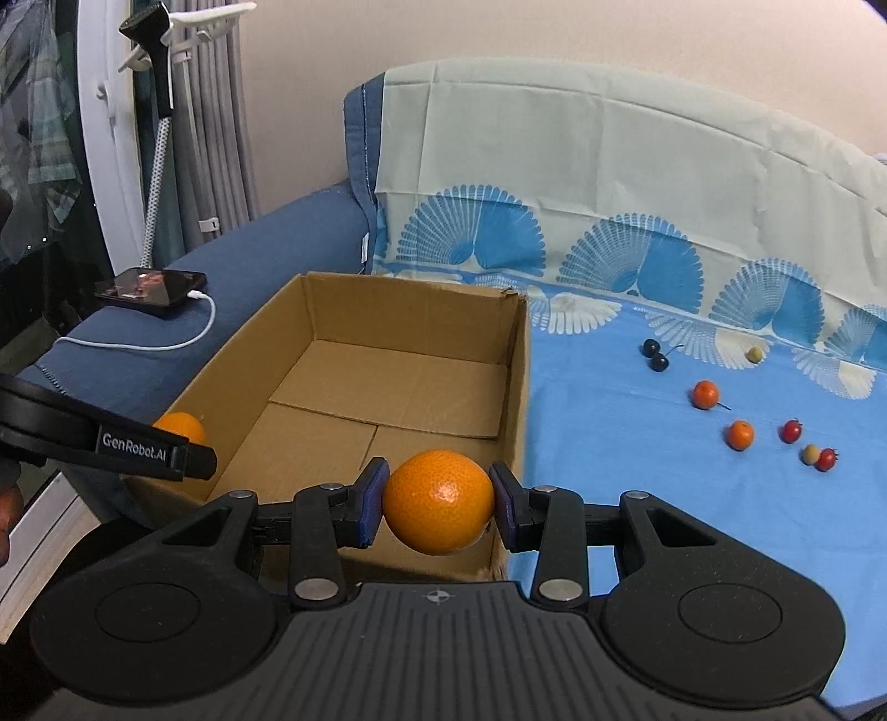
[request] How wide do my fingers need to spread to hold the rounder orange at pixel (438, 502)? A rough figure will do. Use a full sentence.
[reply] From the image, the width of the rounder orange at pixel (438, 502) is estimated at 3 cm.
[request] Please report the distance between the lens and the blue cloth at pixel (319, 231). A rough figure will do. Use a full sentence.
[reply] The blue cloth at pixel (319, 231) appears at a camera distance of 62 cm.
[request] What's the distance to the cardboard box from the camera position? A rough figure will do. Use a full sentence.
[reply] The picture puts the cardboard box at a depth of 51 cm.
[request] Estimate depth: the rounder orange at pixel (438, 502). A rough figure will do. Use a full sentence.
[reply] The rounder orange at pixel (438, 502) appears at a camera distance of 11 cm.
